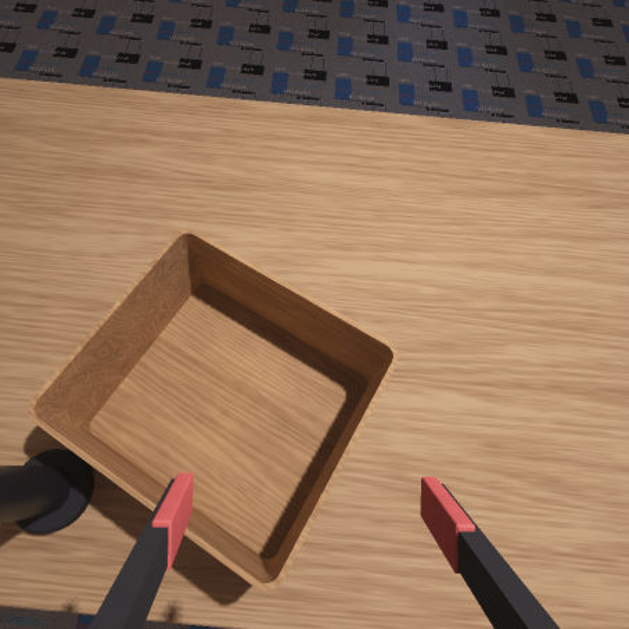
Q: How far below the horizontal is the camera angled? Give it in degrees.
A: 68 degrees
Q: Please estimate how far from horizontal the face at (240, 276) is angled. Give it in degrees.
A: 90 degrees
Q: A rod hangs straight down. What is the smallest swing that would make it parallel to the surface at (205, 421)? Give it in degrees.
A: 90 degrees
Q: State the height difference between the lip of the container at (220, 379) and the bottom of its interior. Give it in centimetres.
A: 13.5 cm
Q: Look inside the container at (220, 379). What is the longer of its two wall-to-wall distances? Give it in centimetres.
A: 27.9 cm
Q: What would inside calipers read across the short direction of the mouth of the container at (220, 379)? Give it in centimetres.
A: 24.6 cm
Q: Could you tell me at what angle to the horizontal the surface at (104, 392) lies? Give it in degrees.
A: 89 degrees
